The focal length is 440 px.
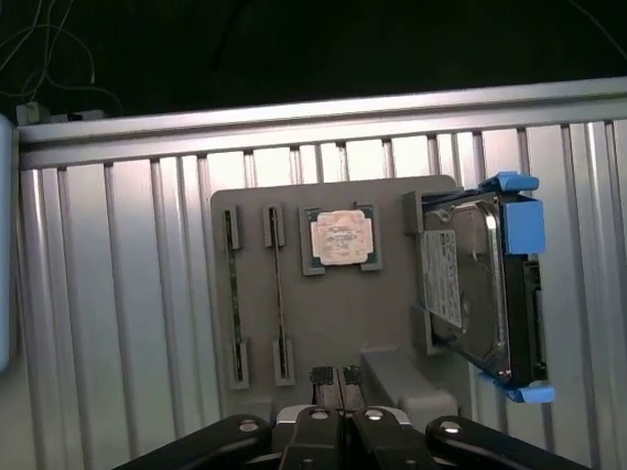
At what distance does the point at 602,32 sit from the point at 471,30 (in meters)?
0.397

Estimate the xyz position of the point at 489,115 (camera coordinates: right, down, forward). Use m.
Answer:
(0.155, -0.106, 0.381)

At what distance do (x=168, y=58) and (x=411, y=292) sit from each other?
110.2 centimetres

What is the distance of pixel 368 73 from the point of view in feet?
3.961

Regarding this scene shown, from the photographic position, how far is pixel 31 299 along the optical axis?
1.188 feet

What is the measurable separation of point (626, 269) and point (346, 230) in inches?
9.99

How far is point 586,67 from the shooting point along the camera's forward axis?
1.259 meters

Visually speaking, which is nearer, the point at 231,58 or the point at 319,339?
the point at 319,339

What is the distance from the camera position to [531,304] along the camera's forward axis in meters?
0.222

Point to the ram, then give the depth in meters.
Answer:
(277, 294), 0.362 meters

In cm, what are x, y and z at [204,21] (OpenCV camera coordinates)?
(-30.6, -59.9, 120.0)

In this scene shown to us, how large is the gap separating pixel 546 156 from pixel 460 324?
0.199 meters

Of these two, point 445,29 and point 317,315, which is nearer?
point 317,315

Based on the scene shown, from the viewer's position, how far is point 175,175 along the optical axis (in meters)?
0.369

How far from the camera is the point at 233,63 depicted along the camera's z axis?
119.4 centimetres

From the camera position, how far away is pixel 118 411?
363mm

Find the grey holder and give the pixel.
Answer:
(374, 315)

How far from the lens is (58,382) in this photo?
1.187 feet
